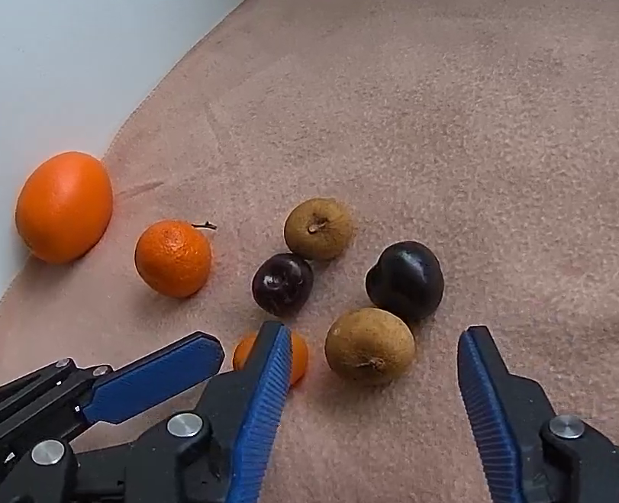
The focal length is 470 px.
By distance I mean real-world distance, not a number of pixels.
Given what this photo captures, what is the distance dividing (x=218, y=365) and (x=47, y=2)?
0.886 ft

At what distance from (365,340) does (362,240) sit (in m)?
0.058

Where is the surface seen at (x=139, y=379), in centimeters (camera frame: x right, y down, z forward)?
(-6.4, 4.8, 16.3)

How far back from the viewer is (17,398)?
155 millimetres

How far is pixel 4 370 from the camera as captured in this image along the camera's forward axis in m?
0.268

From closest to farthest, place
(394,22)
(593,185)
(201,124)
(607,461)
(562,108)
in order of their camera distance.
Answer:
(607,461) → (593,185) → (562,108) → (394,22) → (201,124)

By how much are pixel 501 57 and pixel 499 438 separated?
187 mm

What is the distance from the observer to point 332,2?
0.303 metres

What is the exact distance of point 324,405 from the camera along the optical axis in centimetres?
16.2

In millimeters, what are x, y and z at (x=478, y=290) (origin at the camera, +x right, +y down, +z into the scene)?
(58, 14, 155)

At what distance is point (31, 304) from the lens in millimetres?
291

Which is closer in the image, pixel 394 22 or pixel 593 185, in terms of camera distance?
pixel 593 185

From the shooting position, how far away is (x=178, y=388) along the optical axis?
171 mm

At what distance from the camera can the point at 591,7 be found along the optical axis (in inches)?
7.41

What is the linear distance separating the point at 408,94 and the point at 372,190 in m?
0.058

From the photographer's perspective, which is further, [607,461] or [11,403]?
[11,403]

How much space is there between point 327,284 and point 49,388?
125 mm

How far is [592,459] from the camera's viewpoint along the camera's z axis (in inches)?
2.49

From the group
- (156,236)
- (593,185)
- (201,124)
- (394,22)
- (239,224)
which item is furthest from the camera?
(201,124)

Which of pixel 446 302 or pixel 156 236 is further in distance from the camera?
pixel 156 236

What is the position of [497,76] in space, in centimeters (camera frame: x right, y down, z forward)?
(8.6, -8.1, 19.5)

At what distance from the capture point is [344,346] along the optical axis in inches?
5.75

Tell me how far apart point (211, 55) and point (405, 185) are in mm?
229
